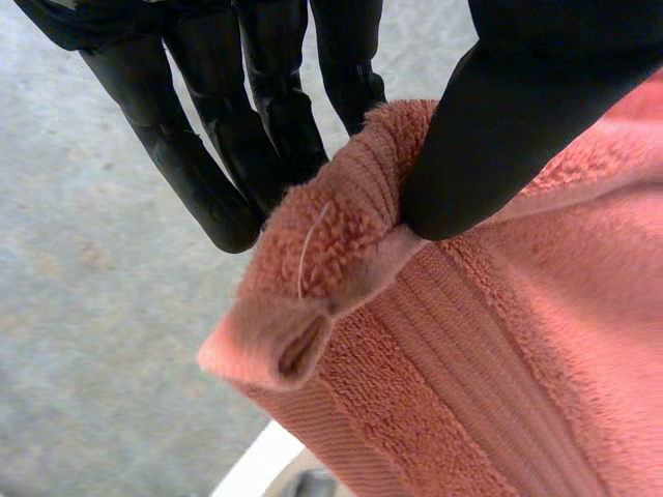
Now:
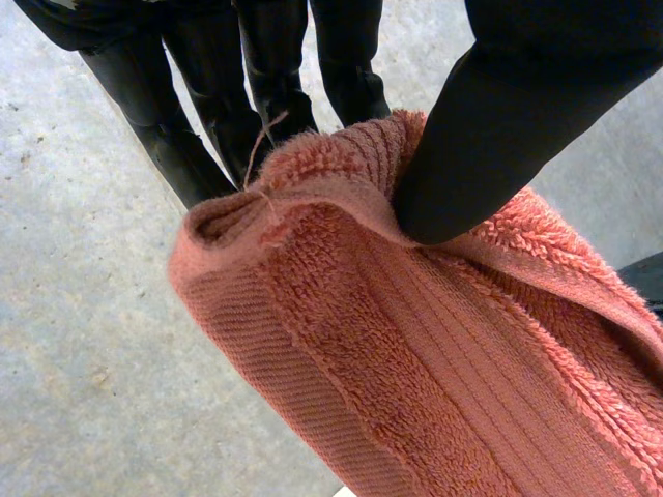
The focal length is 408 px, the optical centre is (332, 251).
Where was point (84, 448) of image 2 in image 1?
[96, 322]
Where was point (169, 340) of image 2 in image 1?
[150, 207]
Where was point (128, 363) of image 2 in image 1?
[115, 236]
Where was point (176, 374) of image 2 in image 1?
[168, 239]
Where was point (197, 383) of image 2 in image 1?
[192, 245]
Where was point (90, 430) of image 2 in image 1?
[97, 305]
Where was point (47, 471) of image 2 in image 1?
[68, 347]
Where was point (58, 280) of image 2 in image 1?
[11, 162]
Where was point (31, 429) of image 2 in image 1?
[39, 312]
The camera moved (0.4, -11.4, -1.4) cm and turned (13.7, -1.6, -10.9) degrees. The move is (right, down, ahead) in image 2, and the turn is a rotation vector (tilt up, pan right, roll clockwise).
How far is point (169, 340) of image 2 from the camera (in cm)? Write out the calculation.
In image 1: (150, 207)
Lens distortion: small
With the camera's turn undone = (150, 207) rotated by (-13.7, 1.6, 10.9) degrees = (167, 272)
Shift in y = 272 - 340 = -68 px
Pixels from centre = 272 - 251 = 21 px
Depth = (focal length * move down - pixels from centre * move ahead) / shift = (408 * (-11.4) - 21 * (-1.4)) / (-68) = (-4651.2 - (-29.4)) / (-68) = -4621.8 / (-68) = 68.0 cm
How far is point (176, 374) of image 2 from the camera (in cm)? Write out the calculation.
In image 1: (168, 239)
Lens distortion: small
With the camera's turn undone = (168, 239) rotated by (-13.7, 1.6, 10.9) degrees = (175, 307)
Shift in y = 307 - 374 = -67 px
Pixels from centre = 307 - 251 = 56 px
Depth = (focal length * move down - pixels from centre * move ahead) / shift = (408 * (-11.4) - 56 * (-1.4)) / (-67) = (-4651.2 - (-78.4)) / (-67) = -4572.8 / (-67) = 68.3 cm
